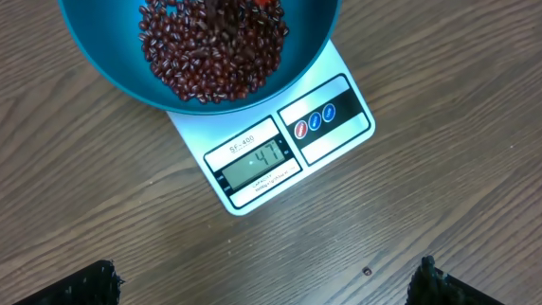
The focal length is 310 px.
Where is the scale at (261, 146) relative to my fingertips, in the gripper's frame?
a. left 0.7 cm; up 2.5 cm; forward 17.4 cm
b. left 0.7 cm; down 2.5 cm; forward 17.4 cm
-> b
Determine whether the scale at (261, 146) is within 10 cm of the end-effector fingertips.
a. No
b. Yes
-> a
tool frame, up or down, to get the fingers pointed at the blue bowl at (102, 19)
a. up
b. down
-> a
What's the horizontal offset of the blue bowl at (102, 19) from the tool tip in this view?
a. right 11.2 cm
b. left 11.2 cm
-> b
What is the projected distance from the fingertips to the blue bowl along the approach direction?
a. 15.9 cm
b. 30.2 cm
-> a
